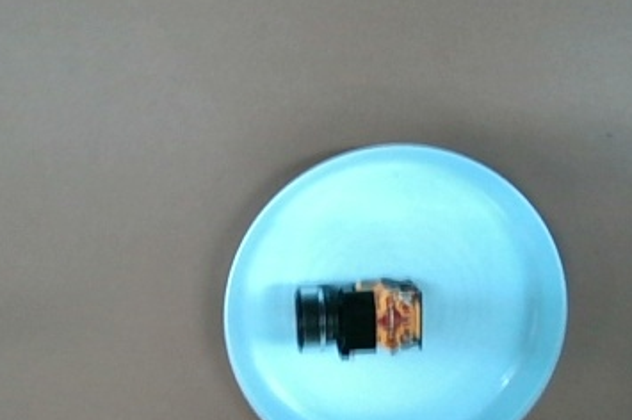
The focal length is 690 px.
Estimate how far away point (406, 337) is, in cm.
36.2
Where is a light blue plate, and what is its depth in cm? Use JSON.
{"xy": [421, 214], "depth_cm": 37.4}
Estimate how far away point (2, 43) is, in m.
0.358
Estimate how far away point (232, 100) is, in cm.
36.6
